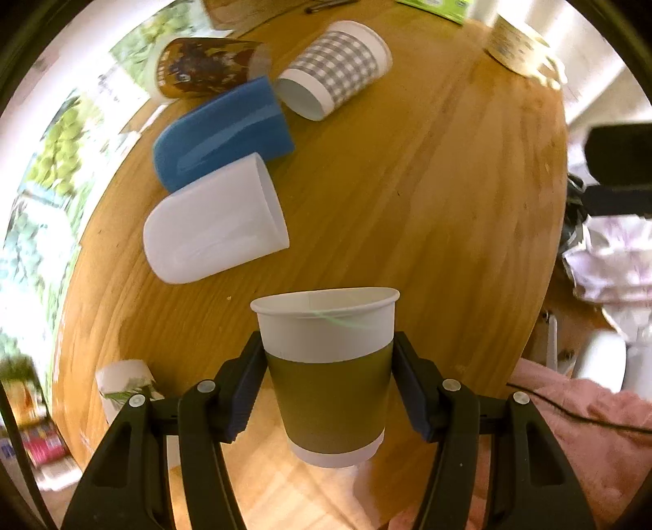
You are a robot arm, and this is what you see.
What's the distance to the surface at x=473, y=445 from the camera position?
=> 4.8 cm.
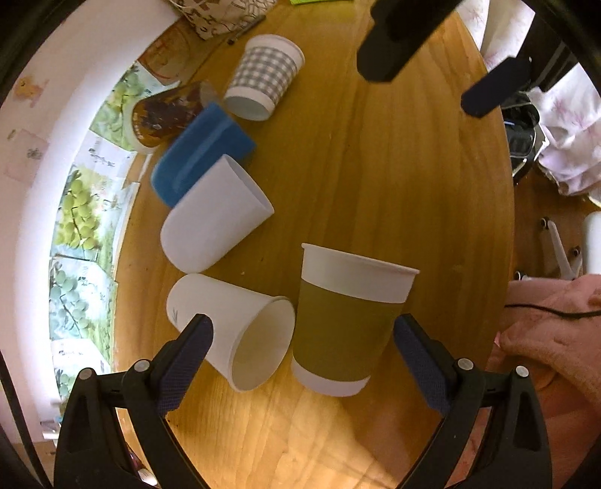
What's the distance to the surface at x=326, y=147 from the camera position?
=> 19.7 cm.
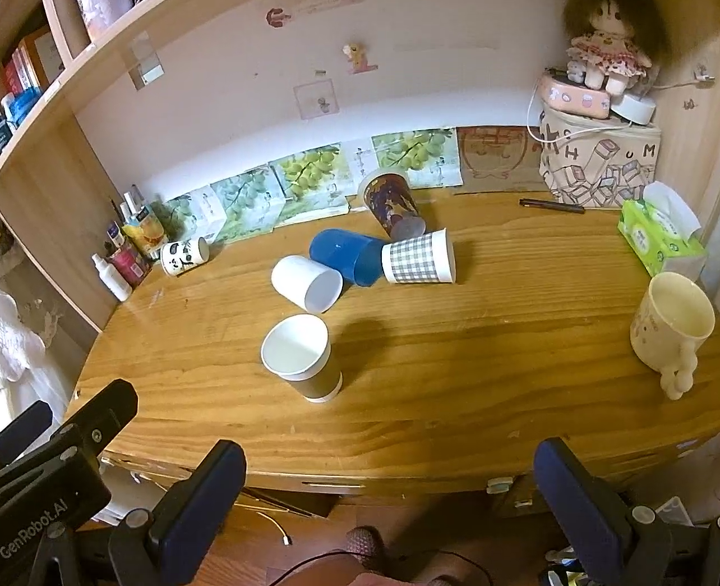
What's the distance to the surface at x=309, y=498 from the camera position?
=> 83.4 cm.
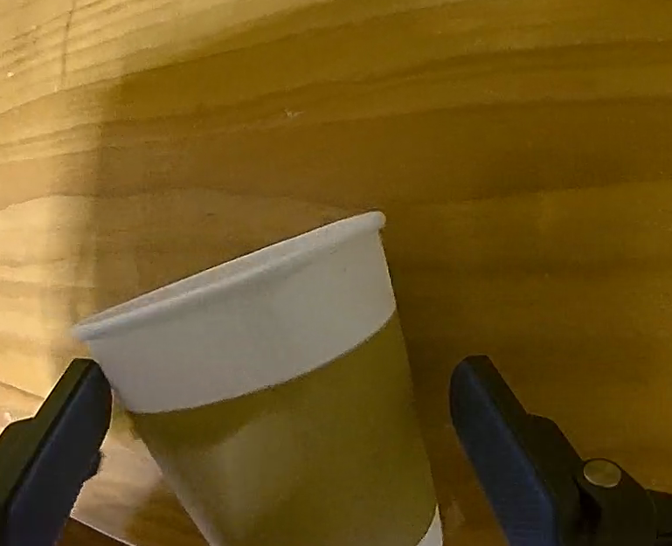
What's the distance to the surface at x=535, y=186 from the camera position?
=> 12.6 cm.
